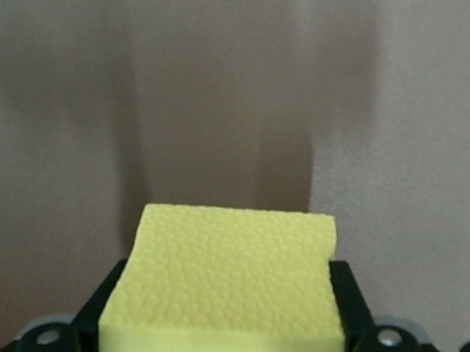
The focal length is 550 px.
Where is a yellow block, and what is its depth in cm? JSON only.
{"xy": [223, 337], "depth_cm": 11.8}
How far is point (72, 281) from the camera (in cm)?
21.0
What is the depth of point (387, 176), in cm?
20.1
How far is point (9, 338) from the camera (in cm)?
21.6
